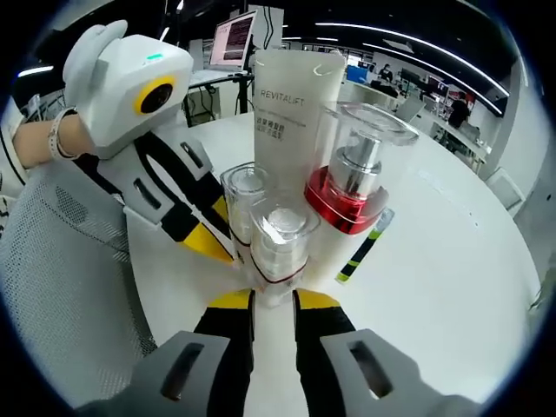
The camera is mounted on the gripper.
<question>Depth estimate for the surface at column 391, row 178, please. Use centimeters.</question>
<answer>32.0 cm</answer>
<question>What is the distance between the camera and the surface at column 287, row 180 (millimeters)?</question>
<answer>108 mm</answer>
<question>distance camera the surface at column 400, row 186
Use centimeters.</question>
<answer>30.5 cm</answer>
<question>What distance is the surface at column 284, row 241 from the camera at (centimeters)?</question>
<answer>7.9 cm</answer>
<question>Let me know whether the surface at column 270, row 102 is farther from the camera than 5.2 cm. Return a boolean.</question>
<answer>True</answer>
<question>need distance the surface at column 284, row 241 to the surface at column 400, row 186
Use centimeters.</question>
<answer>33.9 cm</answer>
